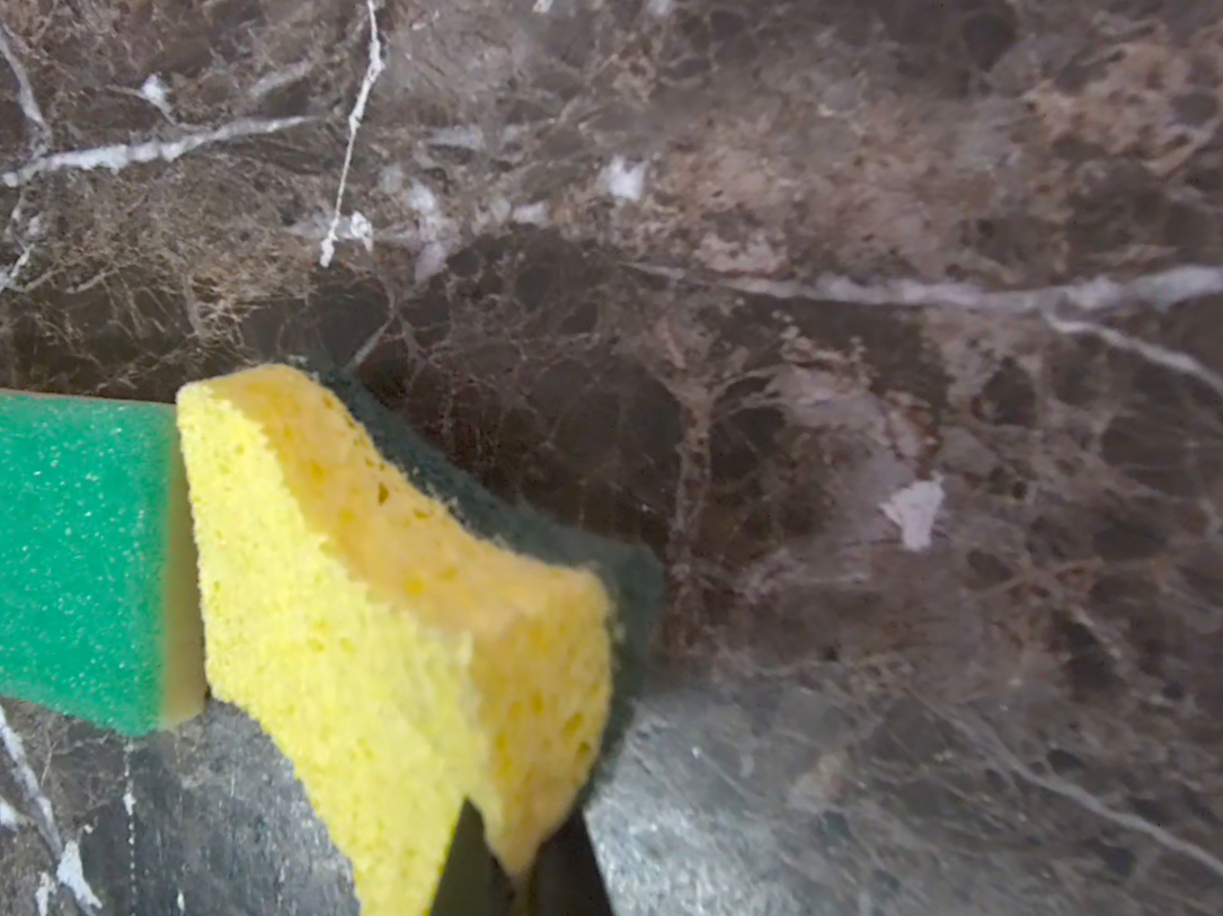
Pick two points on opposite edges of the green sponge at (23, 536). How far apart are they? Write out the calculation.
Actual size ≈ 6.8 cm
Opposite edges: (8, 696), (37, 393)
Apparent size = √((37 − 8)² + (696 − 393)²) = 304 px
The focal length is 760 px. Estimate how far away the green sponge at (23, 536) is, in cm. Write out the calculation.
Distance = focal length × actual size ÷ apparent size = 760 × 6.8 ÷ 304 = 17.0 cm
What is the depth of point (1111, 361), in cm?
11.9
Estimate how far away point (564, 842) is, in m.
0.082
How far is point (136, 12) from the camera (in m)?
0.194
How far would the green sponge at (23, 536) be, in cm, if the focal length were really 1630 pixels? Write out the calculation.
Distance = focal length × actual size ÷ apparent size = 1630 × 6.8 ÷ 304 = 36.5 cm
